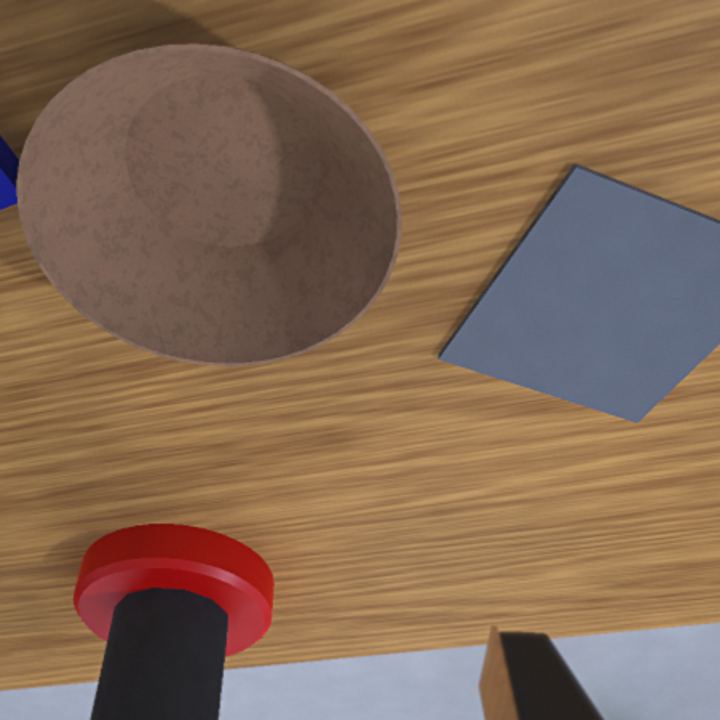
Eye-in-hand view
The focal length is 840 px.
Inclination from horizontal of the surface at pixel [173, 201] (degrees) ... 0 deg
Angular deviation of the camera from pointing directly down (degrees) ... 44 deg
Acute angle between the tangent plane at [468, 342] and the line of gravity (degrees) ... 90 deg
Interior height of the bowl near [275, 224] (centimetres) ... 3.0 centimeters
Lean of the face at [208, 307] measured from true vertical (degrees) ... 35 deg
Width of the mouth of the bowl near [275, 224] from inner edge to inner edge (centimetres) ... 9.4 centimeters
